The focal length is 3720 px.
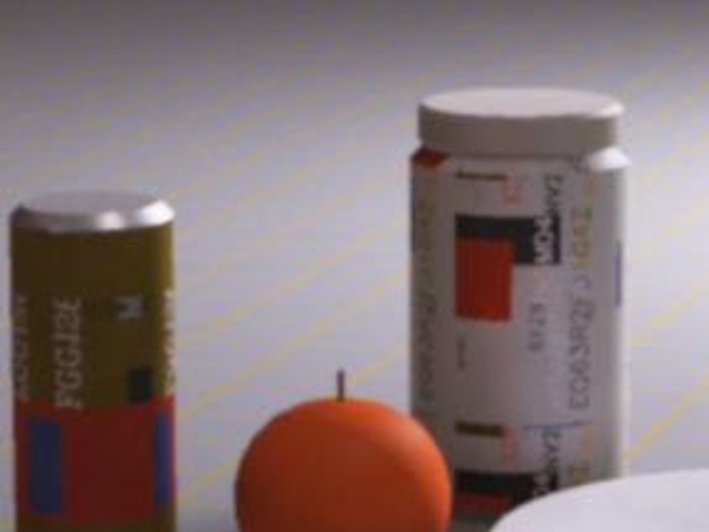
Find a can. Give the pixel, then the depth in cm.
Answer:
(95, 402), 118.2 cm

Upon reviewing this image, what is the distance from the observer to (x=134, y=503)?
3.910 ft

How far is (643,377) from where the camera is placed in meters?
1.565

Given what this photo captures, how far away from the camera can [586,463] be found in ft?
4.347

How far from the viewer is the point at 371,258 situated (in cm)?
183.4

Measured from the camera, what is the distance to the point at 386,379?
61.42 inches
